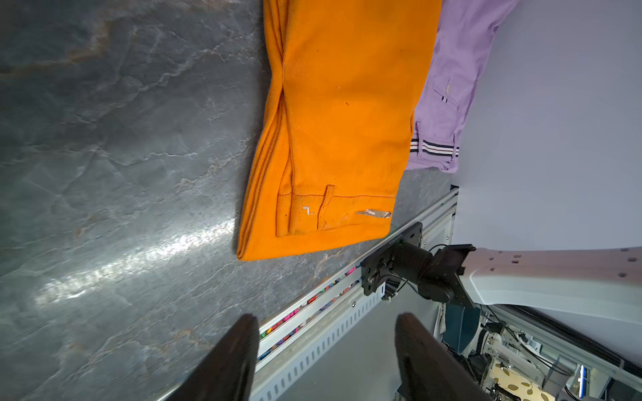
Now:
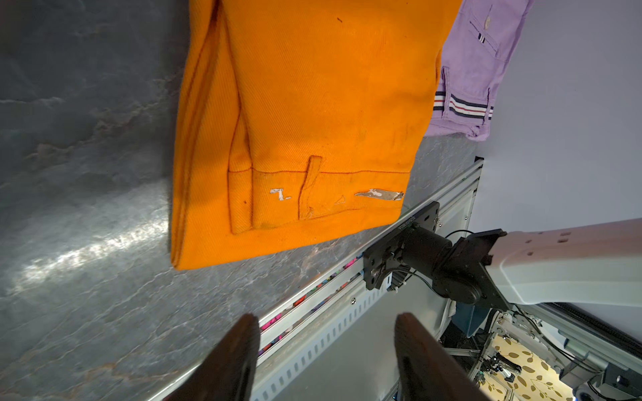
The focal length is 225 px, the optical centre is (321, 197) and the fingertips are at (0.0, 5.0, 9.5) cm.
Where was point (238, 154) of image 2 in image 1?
[285, 184]
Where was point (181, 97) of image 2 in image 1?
[257, 150]
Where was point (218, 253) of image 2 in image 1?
[266, 250]
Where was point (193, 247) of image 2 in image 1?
[253, 244]
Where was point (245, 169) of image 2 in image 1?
[288, 193]
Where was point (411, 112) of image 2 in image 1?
[394, 154]
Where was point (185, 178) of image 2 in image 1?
[255, 199]
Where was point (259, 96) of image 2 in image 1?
[301, 149]
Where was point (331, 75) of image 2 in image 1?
[341, 135]
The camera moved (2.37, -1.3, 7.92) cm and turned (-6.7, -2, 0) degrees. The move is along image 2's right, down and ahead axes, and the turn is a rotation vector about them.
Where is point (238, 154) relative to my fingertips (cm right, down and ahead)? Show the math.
In image 1: (285, 184)
Lens distortion: small
Without the rotation = (285, 184) rotated by (6.7, 2, 0) degrees = (293, 157)
Parallax in x = 293 − 238 = 55 px
Pixels from centre = 293 − 321 = -28 px
Depth = (focal length × move right − pixels from centre × move ahead) / parallax = (225 × 2.37 − (-28) × 7.92) / 55 = (533.25 − (-221.76)) / 55 = 755.01 / 55 = 13.7 cm
Right of the camera ≈ -5.1 cm
Down from the camera ≈ -2.4 cm
From the fingertips = (right, down, depth) − fingertips = (-5.1, -2.4, 13.7) − (0.0, 5.0, 9.5) = (-5.1, -7.4, 4.2) cm
Between the fingers? no
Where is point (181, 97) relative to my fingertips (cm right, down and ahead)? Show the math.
In image 1: (257, 150)
Lens distortion: small
Without the rotation = (257, 150) rotated by (6.7, 2, 0) degrees = (264, 122)
Parallax in x = 264 − 181 = 83 px
Pixels from centre = 264 − 321 = -57 px
Depth = (focal length × move right − pixels from centre × move ahead) / parallax = (225 × 2.37 − (-57) × 7.92) / 83 = (533.25 − (-451.44)) / 83 = 984.69 / 83 = 11.9 cm
Right of the camera ≈ -7.4 cm
Down from the camera ≈ -5.0 cm
From the fingertips = (right, down, depth) − fingertips = (-7.4, -5.0, 11.9) − (0.0, 5.0, 9.5) = (-7.4, -10.0, 2.4) cm
Between the fingers? no
